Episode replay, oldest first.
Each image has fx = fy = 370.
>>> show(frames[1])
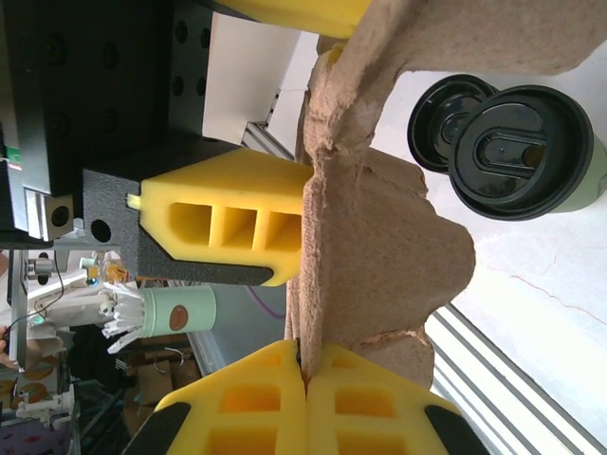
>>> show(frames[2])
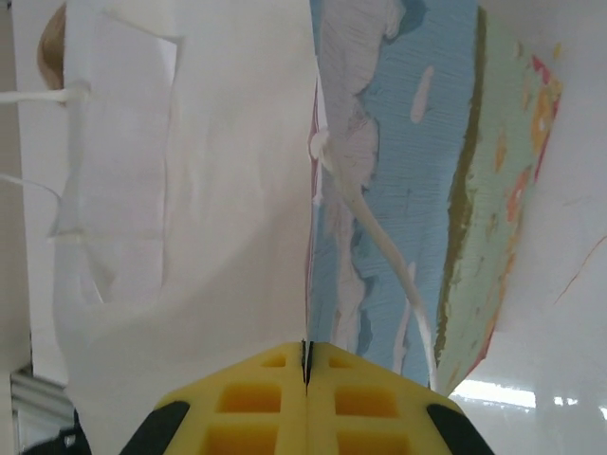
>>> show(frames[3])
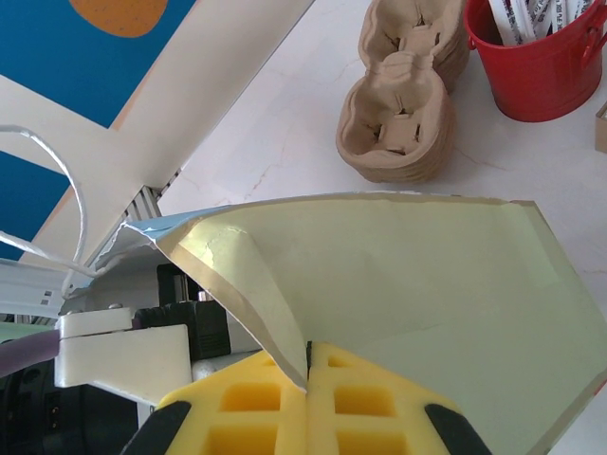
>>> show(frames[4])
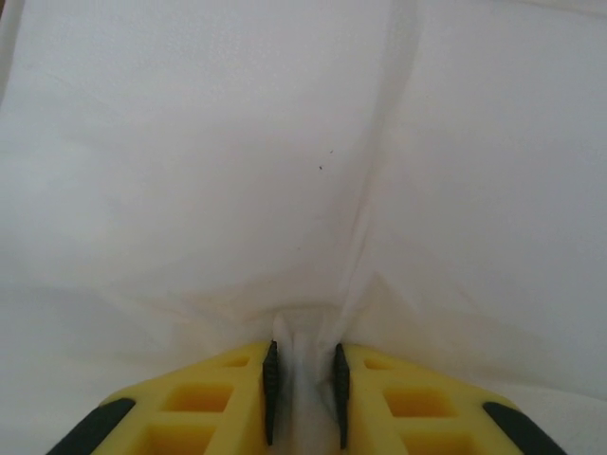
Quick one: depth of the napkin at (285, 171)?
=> 9.2 cm
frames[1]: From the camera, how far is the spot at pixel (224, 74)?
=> 69.5 cm
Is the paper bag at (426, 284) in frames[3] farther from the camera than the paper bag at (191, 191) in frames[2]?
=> no
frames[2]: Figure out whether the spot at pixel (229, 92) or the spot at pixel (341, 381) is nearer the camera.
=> the spot at pixel (341, 381)
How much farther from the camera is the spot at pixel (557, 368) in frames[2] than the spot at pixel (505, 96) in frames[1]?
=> 5.3 cm
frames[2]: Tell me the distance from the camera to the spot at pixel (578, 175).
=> 28.1 cm
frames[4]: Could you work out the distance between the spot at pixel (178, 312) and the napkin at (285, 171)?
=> 4.2 cm
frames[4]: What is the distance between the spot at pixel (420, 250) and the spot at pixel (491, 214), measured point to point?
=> 1.9 cm
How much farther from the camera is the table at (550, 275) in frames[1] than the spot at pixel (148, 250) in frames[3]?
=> 17.6 cm
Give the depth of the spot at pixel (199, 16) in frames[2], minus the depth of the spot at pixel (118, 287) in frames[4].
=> 30.0 cm
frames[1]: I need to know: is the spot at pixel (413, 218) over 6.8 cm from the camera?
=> yes
